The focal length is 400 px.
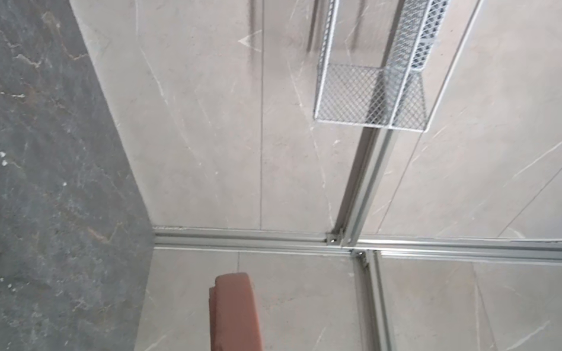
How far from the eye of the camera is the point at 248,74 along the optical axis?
1.890 feet

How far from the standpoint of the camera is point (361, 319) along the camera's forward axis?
0.807 meters

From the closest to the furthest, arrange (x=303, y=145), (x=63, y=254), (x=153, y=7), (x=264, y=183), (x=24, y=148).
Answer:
(x=24, y=148), (x=63, y=254), (x=153, y=7), (x=303, y=145), (x=264, y=183)

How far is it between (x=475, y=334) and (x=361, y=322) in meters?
0.222

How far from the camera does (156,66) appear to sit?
560 mm

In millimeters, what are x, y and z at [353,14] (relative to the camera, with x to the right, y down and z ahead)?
(84, -181, 519)

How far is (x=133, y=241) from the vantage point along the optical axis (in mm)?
676

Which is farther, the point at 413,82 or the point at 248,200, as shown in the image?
the point at 248,200

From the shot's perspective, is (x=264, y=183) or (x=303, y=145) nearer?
(x=303, y=145)

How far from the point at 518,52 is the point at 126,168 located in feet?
1.905

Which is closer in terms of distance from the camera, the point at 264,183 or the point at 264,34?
the point at 264,34

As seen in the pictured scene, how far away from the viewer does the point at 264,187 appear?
30.02 inches

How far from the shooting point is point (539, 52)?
564 millimetres

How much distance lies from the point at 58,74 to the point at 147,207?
41.2 cm

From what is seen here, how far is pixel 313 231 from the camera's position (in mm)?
878

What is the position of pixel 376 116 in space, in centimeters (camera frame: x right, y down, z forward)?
(10.7, -6.1, 48.6)

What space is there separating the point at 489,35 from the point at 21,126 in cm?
54.8

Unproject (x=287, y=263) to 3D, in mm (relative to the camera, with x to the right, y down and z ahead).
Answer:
(9, 185, 875)

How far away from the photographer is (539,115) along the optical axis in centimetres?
64.5

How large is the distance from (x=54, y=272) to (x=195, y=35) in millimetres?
325

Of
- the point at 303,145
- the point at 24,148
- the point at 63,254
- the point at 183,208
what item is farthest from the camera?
the point at 183,208

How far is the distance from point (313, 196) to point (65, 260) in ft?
1.555

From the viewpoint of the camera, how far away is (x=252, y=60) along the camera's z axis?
1.835 ft
